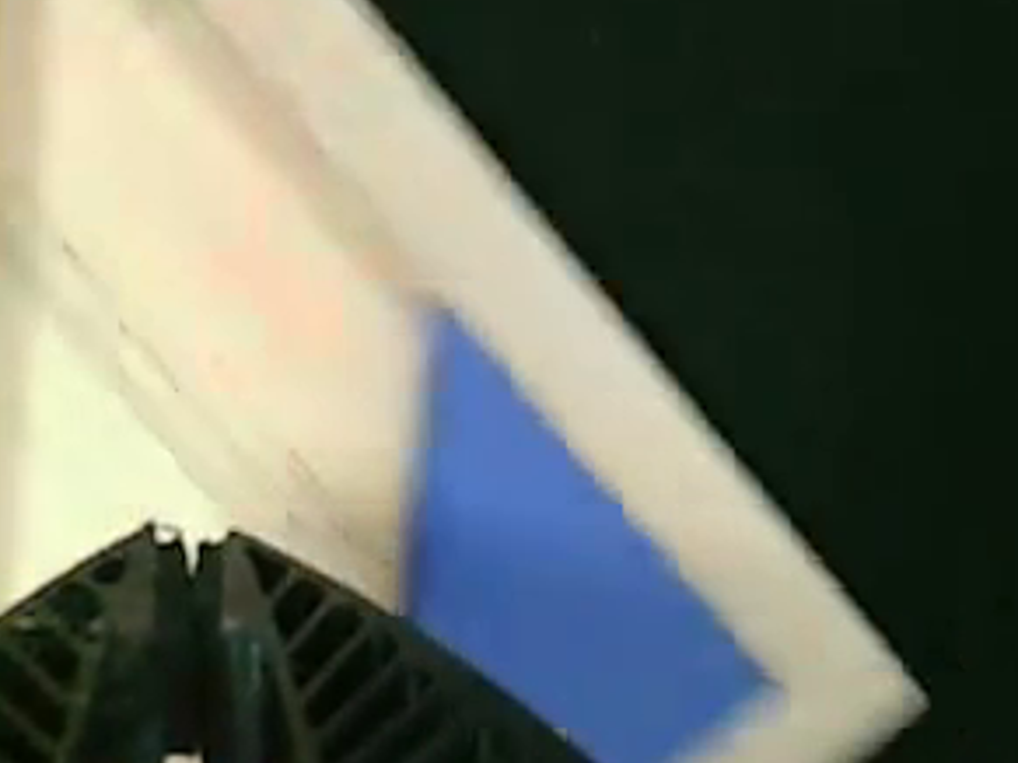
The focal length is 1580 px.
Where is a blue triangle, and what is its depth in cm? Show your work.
Location: (533, 575)
Edge pixels: (425, 455), (684, 754)
Span in the image = sqrt((684 - 425)^2 + (754 - 455)^2) = 396 px
Physical span: about 3.8 cm
Distance = focal length * physical span / span in the image = 1580 * 3.8 / 396 = 15.2 cm
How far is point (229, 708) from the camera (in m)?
0.120
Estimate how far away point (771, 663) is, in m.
0.146
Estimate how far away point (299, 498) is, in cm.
14.1
